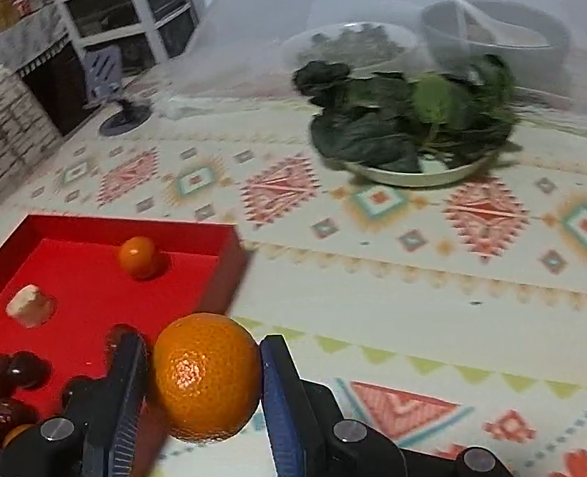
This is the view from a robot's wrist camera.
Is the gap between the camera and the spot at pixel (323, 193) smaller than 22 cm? no
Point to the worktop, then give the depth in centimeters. (455, 311), 27 cm
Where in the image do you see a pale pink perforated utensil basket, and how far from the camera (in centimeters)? I can't spot any pale pink perforated utensil basket.
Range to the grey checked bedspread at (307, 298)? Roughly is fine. I don't see any grey checked bedspread in this image.
